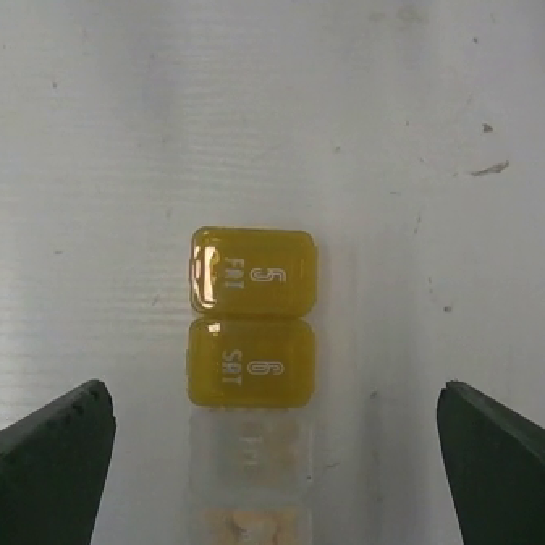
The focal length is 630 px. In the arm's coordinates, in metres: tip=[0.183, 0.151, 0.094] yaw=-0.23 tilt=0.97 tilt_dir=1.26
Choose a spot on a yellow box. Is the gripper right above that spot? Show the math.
Yellow box: pixel (249, 272)
Going straight down, the gripper lands at: (259, 390)
Offset right in the picture ≈ -0.004 m
Offset up in the picture ≈ 0.037 m
Picture right, in the arm's axes = (cos(yaw), sin(yaw)) = (cos(-0.23), sin(-0.23)) = (0.974, -0.228)
Picture up, in the arm's axes = (-sin(yaw), cos(yaw)) = (0.228, 0.974)
Move = offset right × picture right + offset up × picture up = -0.004 × (0.974, -0.228) + 0.037 × (0.228, 0.974) = (0.005, 0.037) m
New position = tip + move = (0.183, 0.151) + (0.005, 0.037) = (0.188, 0.188) m
Distance to move = √(0.005² + 0.037²) = 0.037 m
Lined up (within 0.02 m)? 0.037 ≥ 0.02, so no
